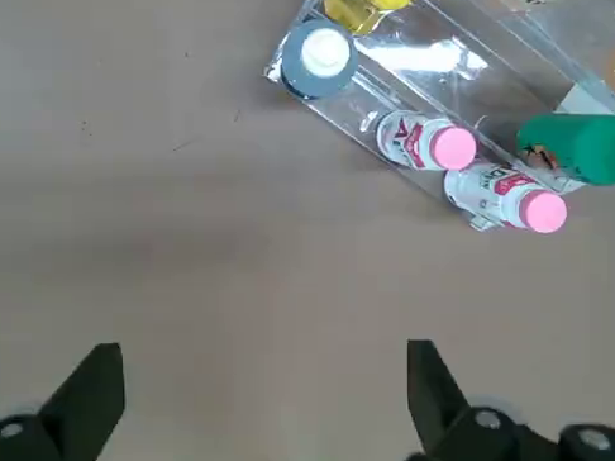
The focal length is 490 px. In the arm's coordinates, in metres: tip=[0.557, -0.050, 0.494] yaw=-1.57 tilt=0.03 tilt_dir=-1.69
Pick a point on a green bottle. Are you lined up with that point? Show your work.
Green bottle: at (594, 148)
Spot straight below the gripper: (278, 170)
Error right in the image: about 0.277 m
Error up in the image: about 0.041 m
Image right, in the arm's axes = (cos(yaw), sin(yaw)) = (cos(-1.57), sin(-1.57)) = (0.001, -1.000)
Image up, in the arm's axes = (-sin(yaw), cos(yaw)) = (1.000, 0.001)
Move = error right * image right + error up * image up = 0.277 * (0.001, -1.000) + 0.041 * (1.000, 0.001) = (0.041, -0.277) m
Goal = tip + move = (0.557, -0.050) + (0.041, -0.277) = (0.598, -0.327) m
Length of the move = sqrt(0.041^2 + (-0.277)^2) = 0.280 m
Lined up (within 0.02 m)? 0.280 >= 0.02, so no
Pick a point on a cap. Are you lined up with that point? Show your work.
Cap: at (543, 209)
Spot straight below the gripper: (278, 170)
Error right in the image: about 0.248 m
Error up in the image: about -0.018 m
Image right, in the arm's axes = (cos(yaw), sin(yaw)) = (cos(-1.57), sin(-1.57)) = (0.001, -1.000)
Image up, in the arm's axes = (-sin(yaw), cos(yaw)) = (1.000, 0.001)
Move = error right * image right + error up * image up = 0.248 * (0.001, -1.000) + (-0.018) * (1.000, 0.001) = (-0.018, -0.248) m
Goal = tip + move = (0.557, -0.050) + (-0.018, -0.248) = (0.539, -0.298) m
Length of the move = sqrt((-0.018)^2 + (-0.248)^2) = 0.249 m
Lined up (within 0.02 m)? 0.249 >= 0.02, so no
